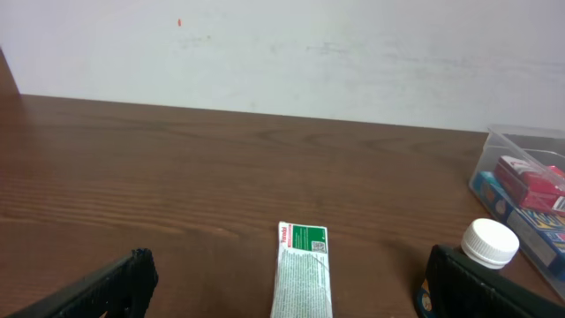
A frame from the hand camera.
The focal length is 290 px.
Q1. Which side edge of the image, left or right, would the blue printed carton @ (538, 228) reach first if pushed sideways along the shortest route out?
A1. right

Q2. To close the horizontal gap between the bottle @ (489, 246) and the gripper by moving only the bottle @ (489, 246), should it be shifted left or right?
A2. left

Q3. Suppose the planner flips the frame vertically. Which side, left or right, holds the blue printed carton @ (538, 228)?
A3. right

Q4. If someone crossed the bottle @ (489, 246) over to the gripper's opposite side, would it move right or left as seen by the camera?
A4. left

